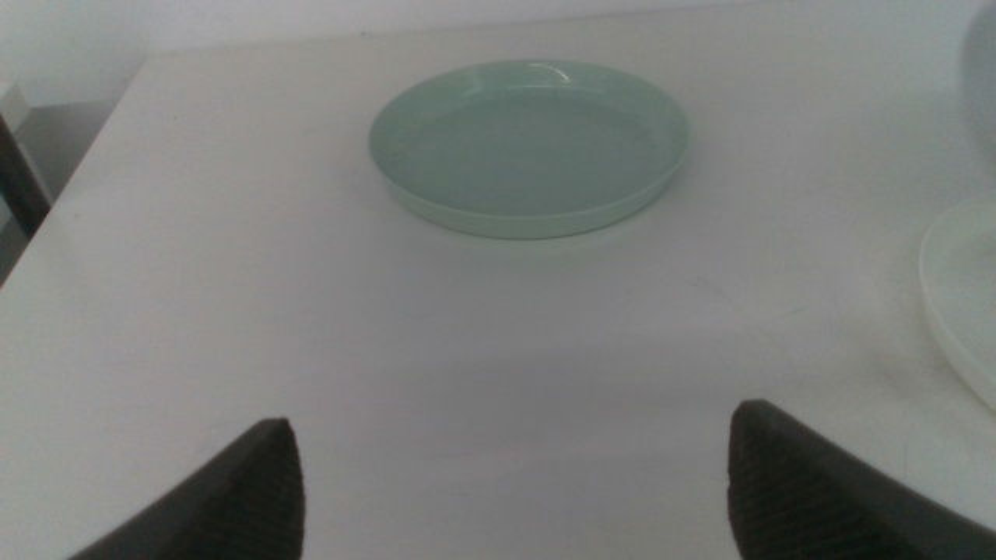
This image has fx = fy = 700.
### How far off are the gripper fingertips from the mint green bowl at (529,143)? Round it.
0.34m.

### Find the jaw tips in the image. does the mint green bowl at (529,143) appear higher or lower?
Higher.

